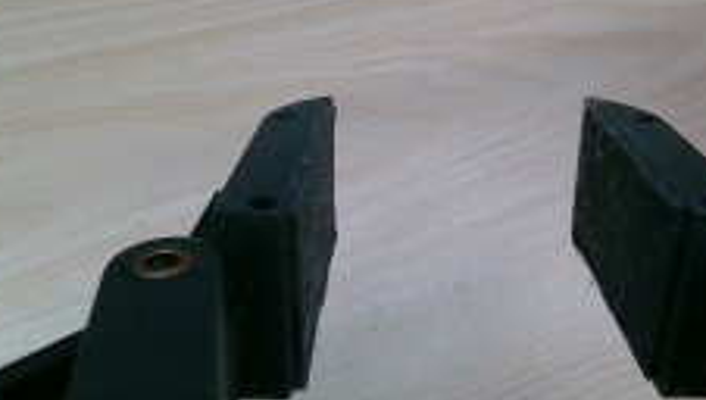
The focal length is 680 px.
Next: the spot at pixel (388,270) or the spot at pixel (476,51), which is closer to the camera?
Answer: spot at pixel (388,270)
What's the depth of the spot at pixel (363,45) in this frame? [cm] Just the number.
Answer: 20.8
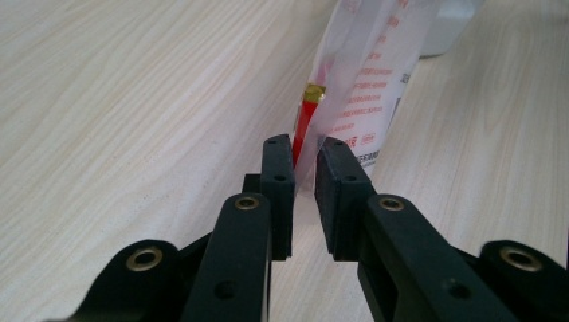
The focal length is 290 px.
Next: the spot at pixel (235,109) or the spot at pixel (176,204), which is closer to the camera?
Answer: spot at pixel (176,204)
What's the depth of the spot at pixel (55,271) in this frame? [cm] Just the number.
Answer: 15.9
